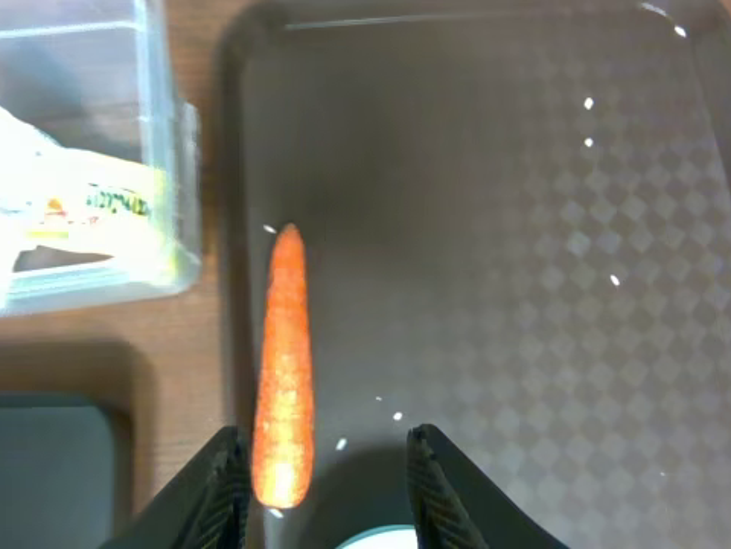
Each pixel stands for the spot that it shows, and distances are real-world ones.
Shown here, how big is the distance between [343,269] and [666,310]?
0.17 meters

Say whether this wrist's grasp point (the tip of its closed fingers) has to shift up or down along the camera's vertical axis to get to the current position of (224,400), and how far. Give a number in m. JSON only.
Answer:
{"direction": "down", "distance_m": 0.030}

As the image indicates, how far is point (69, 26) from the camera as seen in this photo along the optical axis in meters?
0.21

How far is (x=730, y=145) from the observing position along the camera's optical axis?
0.968ft

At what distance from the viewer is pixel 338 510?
242 millimetres

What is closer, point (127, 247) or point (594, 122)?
point (127, 247)

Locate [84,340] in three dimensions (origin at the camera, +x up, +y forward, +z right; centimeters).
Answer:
(-3.5, 24.9, -14.8)

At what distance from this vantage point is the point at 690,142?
0.967ft

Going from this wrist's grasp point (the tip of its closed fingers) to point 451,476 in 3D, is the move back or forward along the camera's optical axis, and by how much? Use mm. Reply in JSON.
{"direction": "back", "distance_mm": 23}

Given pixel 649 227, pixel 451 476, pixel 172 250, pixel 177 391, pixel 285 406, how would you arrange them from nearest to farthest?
pixel 451 476 → pixel 172 250 → pixel 285 406 → pixel 177 391 → pixel 649 227

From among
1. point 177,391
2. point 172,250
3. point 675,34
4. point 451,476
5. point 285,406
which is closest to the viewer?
point 451,476

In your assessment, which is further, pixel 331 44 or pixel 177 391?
pixel 331 44

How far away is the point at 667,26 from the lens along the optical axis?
30.9 centimetres

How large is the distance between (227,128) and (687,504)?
1.010 feet

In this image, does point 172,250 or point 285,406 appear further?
point 285,406

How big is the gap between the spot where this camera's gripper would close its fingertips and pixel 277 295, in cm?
15.7

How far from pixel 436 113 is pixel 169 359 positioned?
0.658 ft

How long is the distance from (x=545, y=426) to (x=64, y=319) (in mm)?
257

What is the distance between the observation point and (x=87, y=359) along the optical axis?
0.812ft

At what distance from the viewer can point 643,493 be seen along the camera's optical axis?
25.5cm

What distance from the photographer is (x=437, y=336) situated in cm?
26.2

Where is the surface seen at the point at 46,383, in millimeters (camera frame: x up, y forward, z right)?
(-57, 243, -166)

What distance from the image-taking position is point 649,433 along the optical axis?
261 mm

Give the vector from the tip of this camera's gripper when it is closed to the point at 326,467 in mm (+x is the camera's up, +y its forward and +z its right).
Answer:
(-62, 151, -12)

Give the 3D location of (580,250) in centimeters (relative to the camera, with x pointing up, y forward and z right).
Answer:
(1.3, 27.7, 11.6)

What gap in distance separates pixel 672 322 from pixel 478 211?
0.384 feet

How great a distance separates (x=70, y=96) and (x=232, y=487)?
0.852 ft
